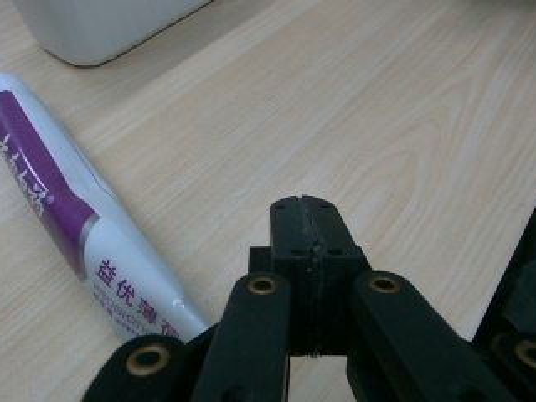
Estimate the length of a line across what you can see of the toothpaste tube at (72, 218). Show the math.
Real size ≈ 2.9 cm
Endpoints: (50, 234), (111, 191)
Size in the image = √((111 − 50)² + (234 − 191)²) = 75 px
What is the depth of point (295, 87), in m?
0.225
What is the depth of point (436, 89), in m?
0.225
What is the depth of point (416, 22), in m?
0.268
